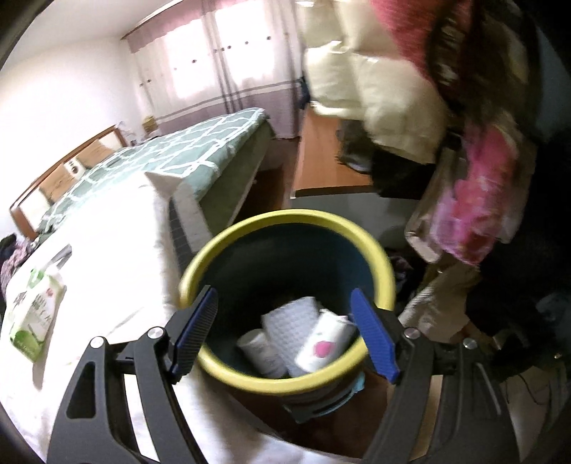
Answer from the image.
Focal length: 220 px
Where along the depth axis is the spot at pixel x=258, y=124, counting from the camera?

around 1655 millimetres

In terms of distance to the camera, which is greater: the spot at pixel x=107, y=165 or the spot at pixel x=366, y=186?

the spot at pixel x=107, y=165

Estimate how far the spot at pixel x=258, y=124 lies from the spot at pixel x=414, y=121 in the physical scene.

around 1709 millimetres

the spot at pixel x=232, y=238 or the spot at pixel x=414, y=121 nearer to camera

the spot at pixel x=414, y=121

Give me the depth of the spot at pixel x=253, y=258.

around 323 millimetres

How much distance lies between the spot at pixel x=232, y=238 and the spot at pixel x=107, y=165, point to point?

around 2480 millimetres

